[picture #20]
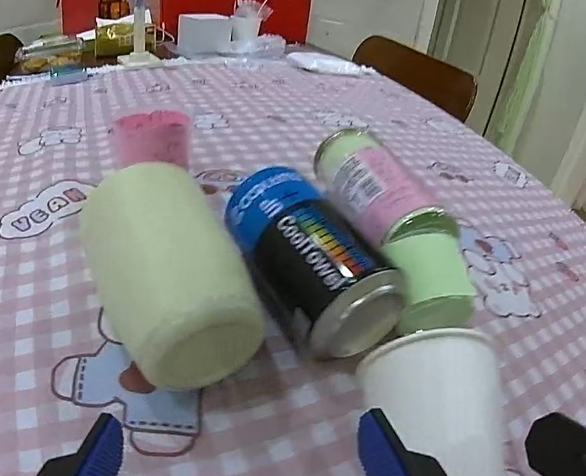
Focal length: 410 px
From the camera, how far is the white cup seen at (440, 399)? 14.8 cm
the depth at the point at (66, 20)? 84.8 cm
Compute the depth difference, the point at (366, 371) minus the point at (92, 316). -3.9 cm
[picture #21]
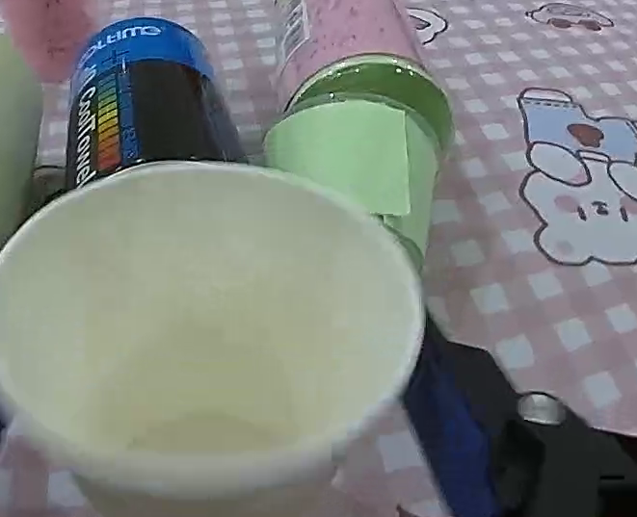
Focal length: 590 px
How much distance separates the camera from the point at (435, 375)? 10.0 cm
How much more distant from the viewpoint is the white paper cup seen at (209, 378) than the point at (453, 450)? 4.0 cm
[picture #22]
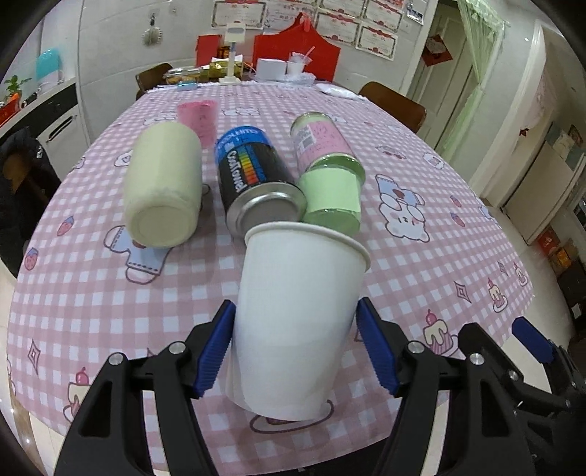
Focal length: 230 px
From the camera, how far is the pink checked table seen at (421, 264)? 21.8 cm
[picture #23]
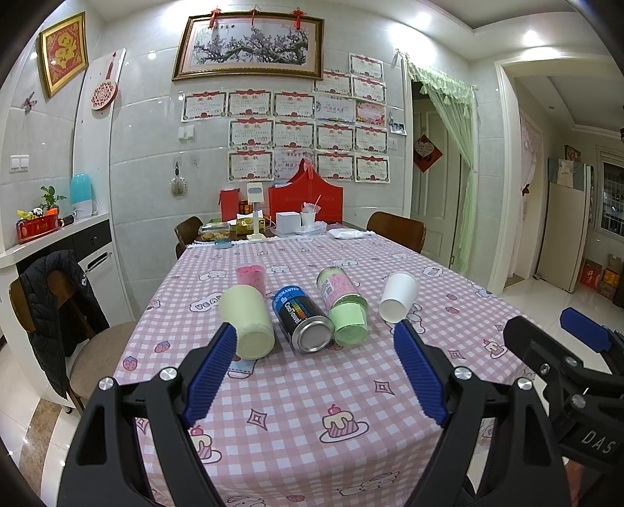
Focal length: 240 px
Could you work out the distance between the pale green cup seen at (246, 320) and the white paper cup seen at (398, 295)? 25.8 cm
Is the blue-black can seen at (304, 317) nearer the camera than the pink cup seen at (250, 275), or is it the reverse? The blue-black can
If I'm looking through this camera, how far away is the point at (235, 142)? 124.9 cm
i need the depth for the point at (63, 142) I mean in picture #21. 26.8 cm
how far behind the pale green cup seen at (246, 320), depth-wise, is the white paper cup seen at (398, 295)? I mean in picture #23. 10.0 cm
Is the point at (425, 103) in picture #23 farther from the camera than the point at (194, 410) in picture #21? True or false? True
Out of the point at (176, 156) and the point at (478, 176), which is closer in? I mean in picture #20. The point at (176, 156)
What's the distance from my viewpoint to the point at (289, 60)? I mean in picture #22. 67.3 cm
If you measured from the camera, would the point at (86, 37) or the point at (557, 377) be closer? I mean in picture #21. The point at (557, 377)
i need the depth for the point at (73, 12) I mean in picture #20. 84.4 cm
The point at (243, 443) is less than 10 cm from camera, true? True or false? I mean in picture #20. False
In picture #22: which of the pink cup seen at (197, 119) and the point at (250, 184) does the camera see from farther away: The pink cup seen at (197, 119)
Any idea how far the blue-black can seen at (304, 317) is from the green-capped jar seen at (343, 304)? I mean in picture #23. 7.2 cm
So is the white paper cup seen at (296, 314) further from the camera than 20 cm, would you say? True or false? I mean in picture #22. False
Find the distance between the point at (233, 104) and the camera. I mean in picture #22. 42.8 cm
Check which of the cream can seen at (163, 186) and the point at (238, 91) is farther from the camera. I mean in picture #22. The point at (238, 91)
